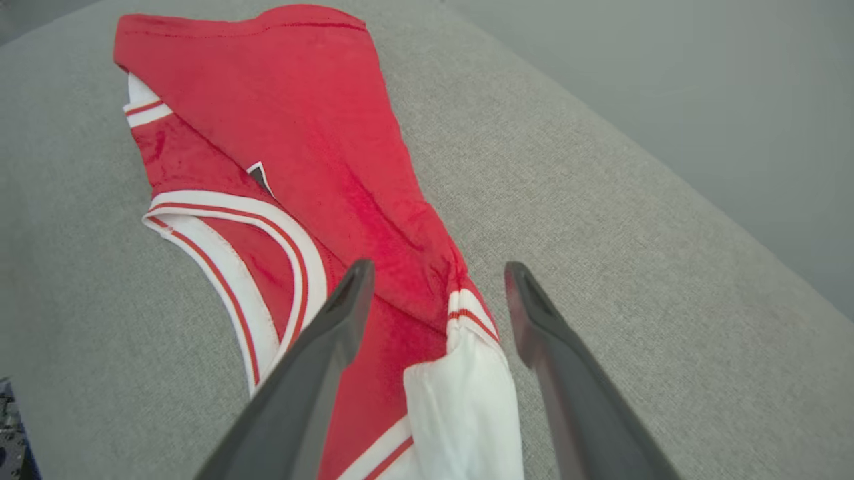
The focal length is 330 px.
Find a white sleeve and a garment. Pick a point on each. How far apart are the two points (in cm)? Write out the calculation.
White sleeve: at (461, 401), depth ≈ 14.4 cm
Garment: at (301, 121), depth ≈ 23.3 cm
Difference in the image plane ≈ 18.9 cm
Depth difference = 23.3 - 14.4 = 8.9 cm
Total distance = √(difference in the image plane² + depth difference²) = √(18.9² + 8.9²) = 20.9 cm
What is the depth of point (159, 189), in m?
0.221
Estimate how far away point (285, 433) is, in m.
0.056
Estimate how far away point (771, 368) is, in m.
0.208
